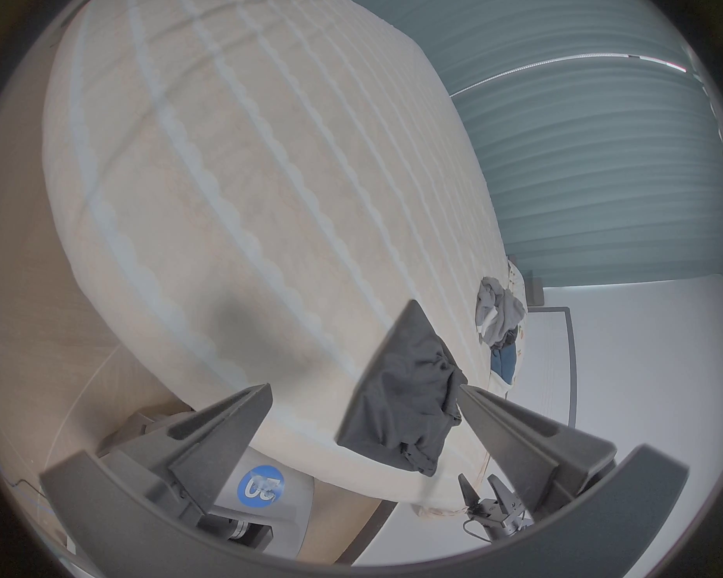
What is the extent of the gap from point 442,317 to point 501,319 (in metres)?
0.32

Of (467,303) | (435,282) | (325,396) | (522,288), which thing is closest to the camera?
(325,396)

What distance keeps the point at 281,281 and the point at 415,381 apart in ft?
0.65

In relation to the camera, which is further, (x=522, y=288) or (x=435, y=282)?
(x=522, y=288)

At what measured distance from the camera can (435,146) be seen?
44.1cm

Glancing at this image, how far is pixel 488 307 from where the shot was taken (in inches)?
21.76

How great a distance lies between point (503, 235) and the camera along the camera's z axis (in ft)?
4.64

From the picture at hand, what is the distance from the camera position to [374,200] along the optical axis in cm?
25.3

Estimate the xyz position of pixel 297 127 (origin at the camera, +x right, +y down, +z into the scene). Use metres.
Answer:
(-0.068, -0.172, 0.175)

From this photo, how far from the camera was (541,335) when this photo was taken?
1088 mm

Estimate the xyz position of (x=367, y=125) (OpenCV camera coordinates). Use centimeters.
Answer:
(0.8, -24.6, 25.4)

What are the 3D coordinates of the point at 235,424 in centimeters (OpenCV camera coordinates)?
(-4.5, 4.9, 5.6)

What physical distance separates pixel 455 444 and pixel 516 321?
426 mm

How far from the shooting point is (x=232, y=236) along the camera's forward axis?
13.3cm

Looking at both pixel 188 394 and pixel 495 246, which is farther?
pixel 495 246

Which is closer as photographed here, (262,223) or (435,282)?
(262,223)

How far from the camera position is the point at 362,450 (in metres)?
0.19

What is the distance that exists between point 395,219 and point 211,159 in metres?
0.23

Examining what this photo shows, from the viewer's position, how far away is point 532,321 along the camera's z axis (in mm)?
1207

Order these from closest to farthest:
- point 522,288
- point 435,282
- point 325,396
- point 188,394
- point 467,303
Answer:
1. point 188,394
2. point 325,396
3. point 435,282
4. point 467,303
5. point 522,288

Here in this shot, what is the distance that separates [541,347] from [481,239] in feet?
3.33

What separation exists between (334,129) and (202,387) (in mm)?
297

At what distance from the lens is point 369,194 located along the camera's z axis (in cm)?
24.7
